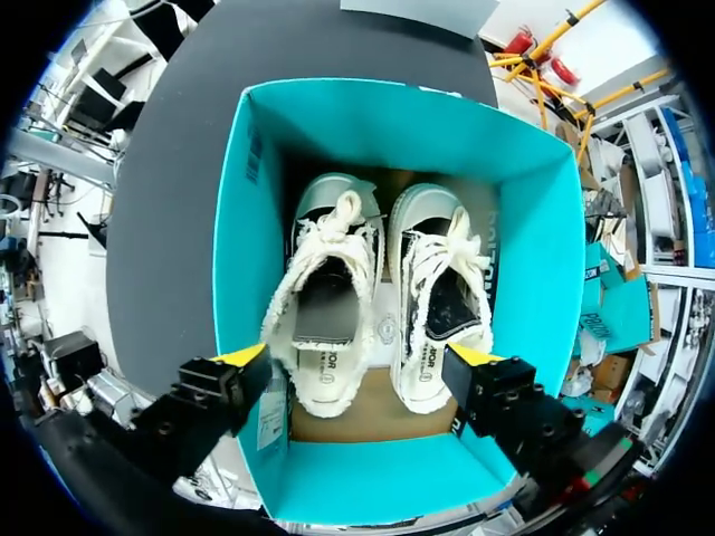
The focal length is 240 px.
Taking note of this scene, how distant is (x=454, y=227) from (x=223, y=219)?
193 mm

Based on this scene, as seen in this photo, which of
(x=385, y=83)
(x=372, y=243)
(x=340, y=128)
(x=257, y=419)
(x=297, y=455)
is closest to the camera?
(x=385, y=83)

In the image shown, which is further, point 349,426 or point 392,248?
point 349,426

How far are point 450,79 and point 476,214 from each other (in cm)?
24.6

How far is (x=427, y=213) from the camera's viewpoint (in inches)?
8.66

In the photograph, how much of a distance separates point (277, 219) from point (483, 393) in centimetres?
20.6

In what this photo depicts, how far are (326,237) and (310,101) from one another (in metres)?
0.11

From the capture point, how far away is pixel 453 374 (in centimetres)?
10.2

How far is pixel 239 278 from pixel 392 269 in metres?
0.17

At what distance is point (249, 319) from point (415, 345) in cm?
12.5

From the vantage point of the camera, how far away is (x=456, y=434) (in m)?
0.27

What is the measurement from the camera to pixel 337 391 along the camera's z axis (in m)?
0.24

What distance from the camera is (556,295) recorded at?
0.17 m

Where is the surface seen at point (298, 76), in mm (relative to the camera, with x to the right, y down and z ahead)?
(-92, -287, 259)

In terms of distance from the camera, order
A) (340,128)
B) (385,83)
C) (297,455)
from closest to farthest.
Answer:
(385,83)
(340,128)
(297,455)

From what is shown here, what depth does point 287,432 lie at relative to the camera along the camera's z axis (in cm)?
23.2

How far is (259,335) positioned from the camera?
165 mm

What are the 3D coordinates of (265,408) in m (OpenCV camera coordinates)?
(-0.083, 0.124, 0.167)

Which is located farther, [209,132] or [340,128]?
[209,132]

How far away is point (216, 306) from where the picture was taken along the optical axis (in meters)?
0.11

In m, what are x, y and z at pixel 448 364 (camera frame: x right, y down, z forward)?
(0.046, 0.051, 0.109)

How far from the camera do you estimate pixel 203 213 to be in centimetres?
25.7

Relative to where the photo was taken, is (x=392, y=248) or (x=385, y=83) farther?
(x=392, y=248)
